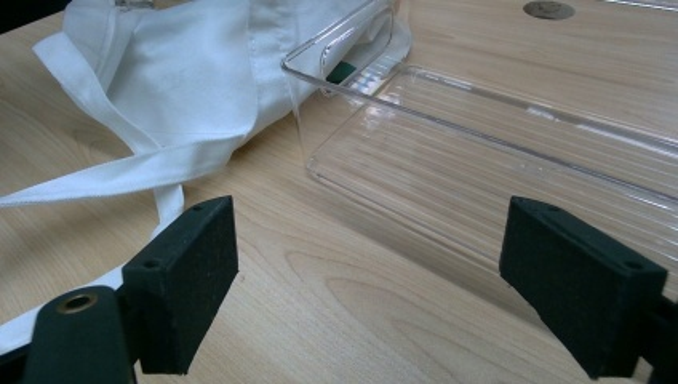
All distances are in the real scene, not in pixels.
The point at 461,16 and the point at 400,271 sit about 31.4 cm from each other.
In camera coordinates, the point at 387,42 has a depth of 27.6 cm.
The direct distance between the point at 517,175 and the point at 360,298 works out to 12.9 cm.
Comparing the point at 517,175 and the point at 400,271, the more distant object is the point at 517,175.
The range from the camera to the point at 23,239 is 21.2 cm.
Between the point at 181,92 and the point at 461,16, the one that comes first in depth is the point at 181,92.
